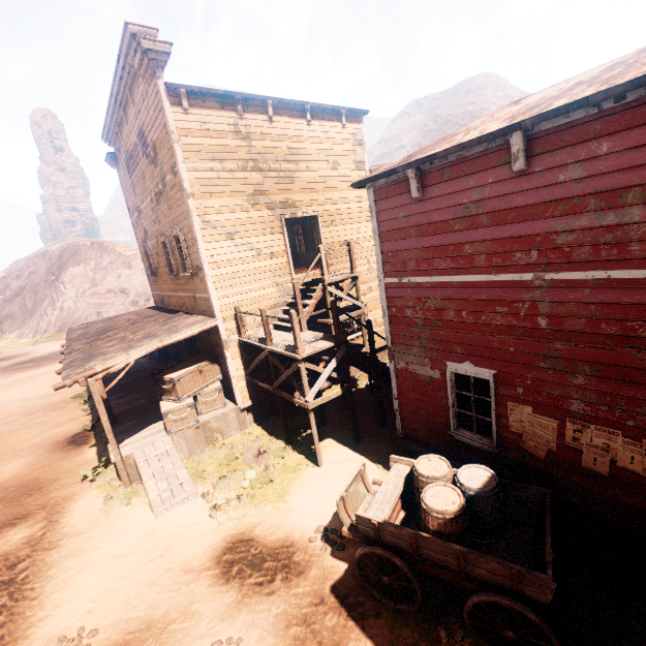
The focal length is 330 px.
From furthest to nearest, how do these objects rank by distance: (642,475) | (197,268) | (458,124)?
(458,124) → (197,268) → (642,475)

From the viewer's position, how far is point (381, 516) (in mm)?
5454

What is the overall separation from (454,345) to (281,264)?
769cm

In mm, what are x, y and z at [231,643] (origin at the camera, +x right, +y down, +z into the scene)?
(-1502, 5219, 5342)

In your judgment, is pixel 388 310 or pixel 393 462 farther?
pixel 388 310

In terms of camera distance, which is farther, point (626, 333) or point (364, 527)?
point (364, 527)

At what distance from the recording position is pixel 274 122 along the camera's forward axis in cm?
1174

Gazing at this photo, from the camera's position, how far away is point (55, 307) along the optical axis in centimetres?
4799

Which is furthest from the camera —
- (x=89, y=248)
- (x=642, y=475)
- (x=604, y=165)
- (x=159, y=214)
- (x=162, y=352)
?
(x=89, y=248)

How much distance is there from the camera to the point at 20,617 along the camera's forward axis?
640 centimetres

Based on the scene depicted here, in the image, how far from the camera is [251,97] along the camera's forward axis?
35.9 feet

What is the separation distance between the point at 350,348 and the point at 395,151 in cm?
8165

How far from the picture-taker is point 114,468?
430 inches

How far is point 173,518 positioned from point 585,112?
11088mm

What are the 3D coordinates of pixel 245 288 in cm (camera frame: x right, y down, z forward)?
(-272, -119, 1157)

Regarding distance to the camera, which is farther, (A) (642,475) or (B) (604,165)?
(A) (642,475)

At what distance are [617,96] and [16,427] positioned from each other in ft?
75.7

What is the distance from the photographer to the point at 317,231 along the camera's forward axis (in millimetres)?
13287

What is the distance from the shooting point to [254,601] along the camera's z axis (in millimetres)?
5973

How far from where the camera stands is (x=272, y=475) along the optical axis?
9.28 meters

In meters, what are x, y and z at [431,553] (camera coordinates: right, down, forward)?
(1.61, 3.42, 4.89)

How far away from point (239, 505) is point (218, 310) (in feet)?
19.3

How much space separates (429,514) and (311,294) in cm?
773
